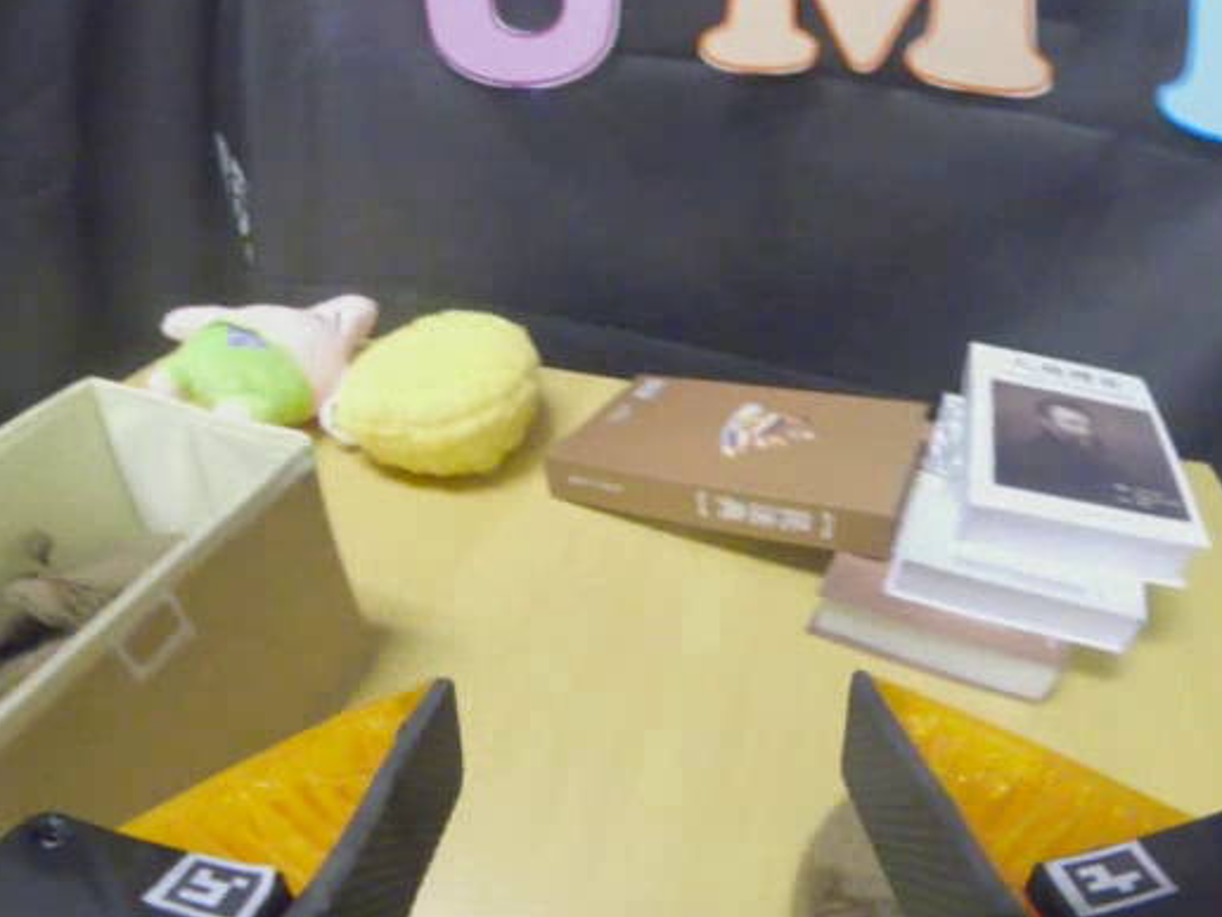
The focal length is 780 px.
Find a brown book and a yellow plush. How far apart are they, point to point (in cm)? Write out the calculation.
Brown book: pixel (711, 456), depth ≈ 55.2 cm
Yellow plush: pixel (427, 408), depth ≈ 56.3 cm
Gap in the image plane ≈ 21.4 cm
Depth gap = 56.3 - 55.2 = 1.1 cm
Straight-line distance = sqrt(gap in the image plane^2 + depth gap^2) = sqrt(21.4^2 + 1.1^2) = 21.4 cm
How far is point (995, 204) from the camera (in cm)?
73.4
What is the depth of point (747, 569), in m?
0.515
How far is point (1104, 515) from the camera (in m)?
0.413
